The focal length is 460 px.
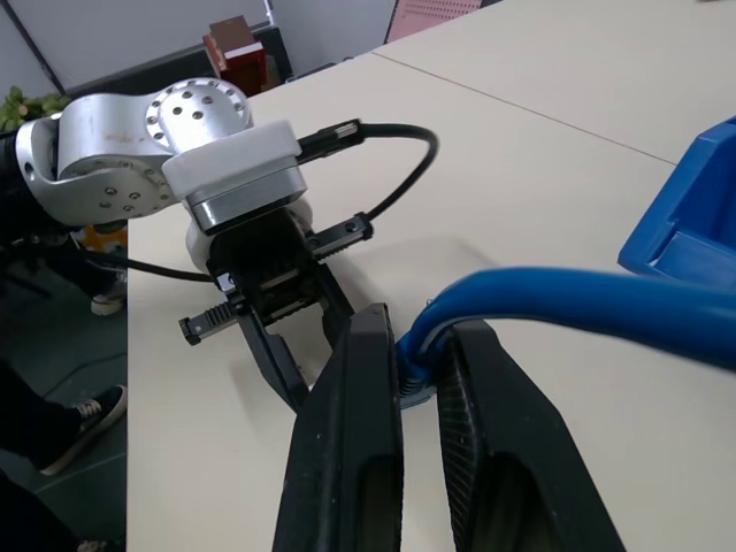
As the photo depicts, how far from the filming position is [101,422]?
1.280 meters

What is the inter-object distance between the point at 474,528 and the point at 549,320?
0.112 ft

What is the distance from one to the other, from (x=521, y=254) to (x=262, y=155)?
6.94 inches

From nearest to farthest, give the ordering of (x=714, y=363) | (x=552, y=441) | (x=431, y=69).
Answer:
1. (x=714, y=363)
2. (x=552, y=441)
3. (x=431, y=69)

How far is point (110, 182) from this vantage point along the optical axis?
226 mm

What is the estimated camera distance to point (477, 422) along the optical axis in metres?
0.063

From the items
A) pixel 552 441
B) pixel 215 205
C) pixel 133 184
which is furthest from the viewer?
pixel 133 184

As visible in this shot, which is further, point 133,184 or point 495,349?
point 133,184

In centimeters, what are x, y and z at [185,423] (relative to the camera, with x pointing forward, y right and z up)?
(24.6, -9.6, -8.1)

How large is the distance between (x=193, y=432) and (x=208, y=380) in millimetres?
33

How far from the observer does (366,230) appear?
22.1 centimetres

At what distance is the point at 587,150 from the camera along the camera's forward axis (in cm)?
34.4

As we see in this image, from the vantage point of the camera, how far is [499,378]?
6.9cm

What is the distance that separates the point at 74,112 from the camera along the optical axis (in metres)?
0.222

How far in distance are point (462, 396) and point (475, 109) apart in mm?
423

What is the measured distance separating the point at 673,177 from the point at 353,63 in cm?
53.3

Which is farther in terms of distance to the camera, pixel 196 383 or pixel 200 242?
pixel 196 383

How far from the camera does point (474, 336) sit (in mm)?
78

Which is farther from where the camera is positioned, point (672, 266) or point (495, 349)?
point (672, 266)

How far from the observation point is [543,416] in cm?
6.4

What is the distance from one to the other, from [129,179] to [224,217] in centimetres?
9.6

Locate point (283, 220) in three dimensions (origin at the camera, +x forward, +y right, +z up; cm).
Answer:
(20.5, -3.5, 2.5)

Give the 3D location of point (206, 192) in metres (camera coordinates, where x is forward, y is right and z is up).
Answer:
(0.161, -0.056, 0.030)
